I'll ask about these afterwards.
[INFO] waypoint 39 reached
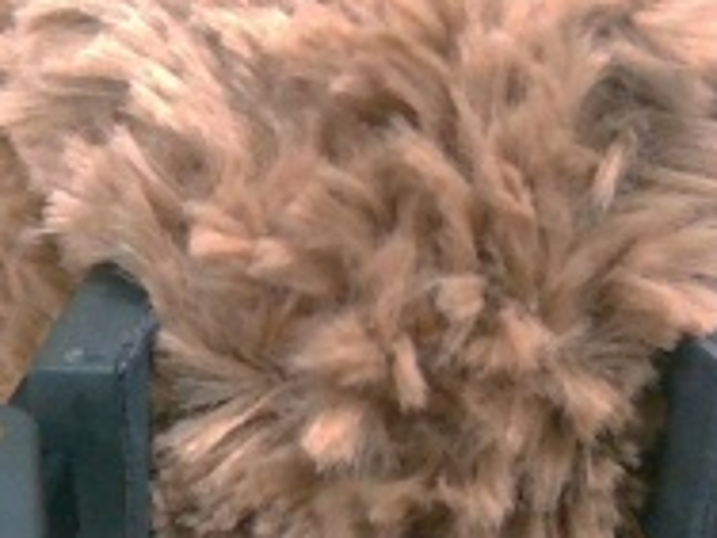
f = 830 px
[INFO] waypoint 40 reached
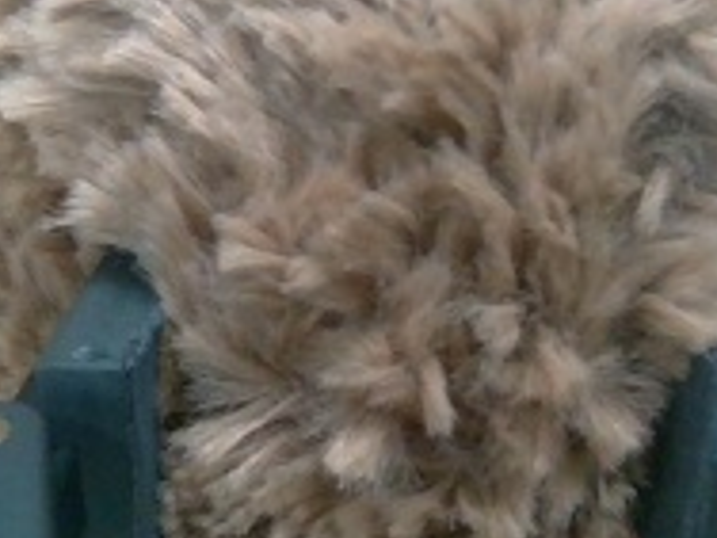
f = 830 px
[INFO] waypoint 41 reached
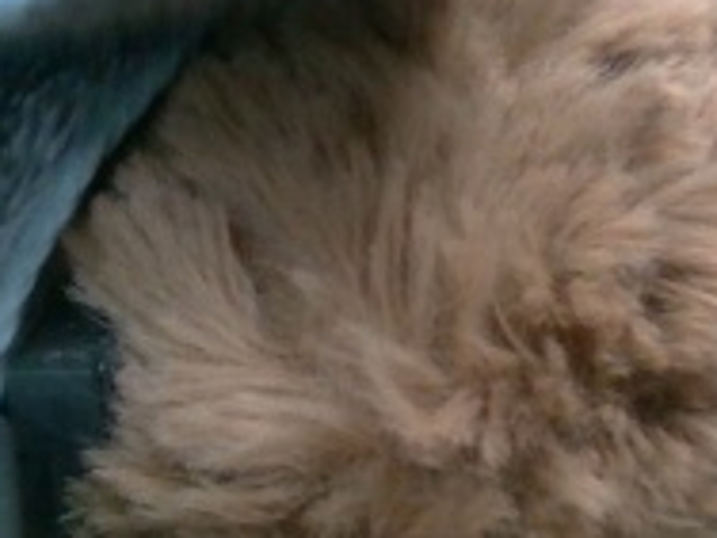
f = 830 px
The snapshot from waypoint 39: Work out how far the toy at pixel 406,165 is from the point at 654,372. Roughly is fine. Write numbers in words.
three centimetres

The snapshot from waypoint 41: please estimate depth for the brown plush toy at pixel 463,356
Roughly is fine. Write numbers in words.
eight centimetres

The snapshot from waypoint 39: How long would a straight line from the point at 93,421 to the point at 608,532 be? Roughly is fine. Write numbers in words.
five centimetres

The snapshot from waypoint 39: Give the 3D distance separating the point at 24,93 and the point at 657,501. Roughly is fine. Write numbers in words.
eight centimetres

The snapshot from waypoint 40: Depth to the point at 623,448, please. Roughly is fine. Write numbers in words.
eight centimetres

